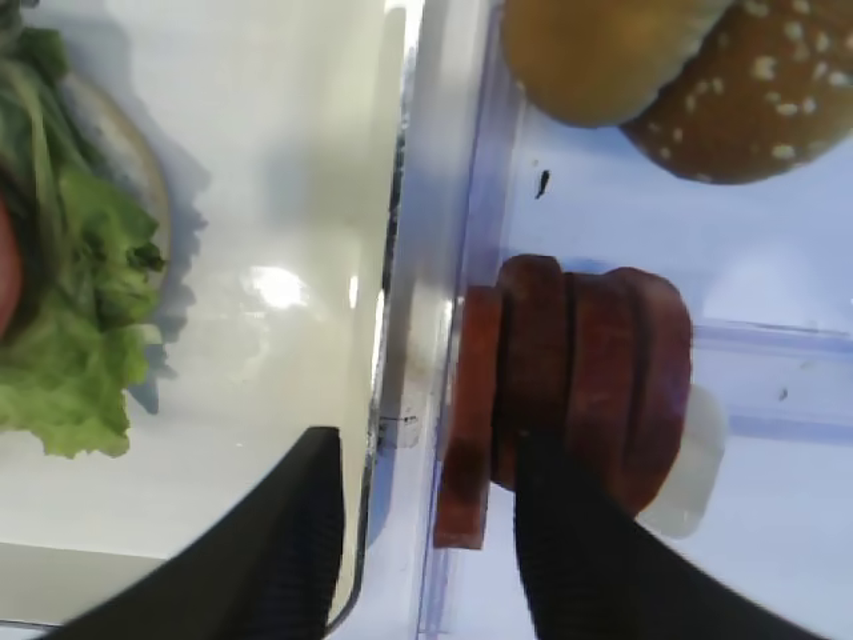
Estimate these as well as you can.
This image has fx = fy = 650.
Question: Say whether the tray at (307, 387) is less than 0.2 m from the pincer tips.
A) No
B) Yes
Answer: B

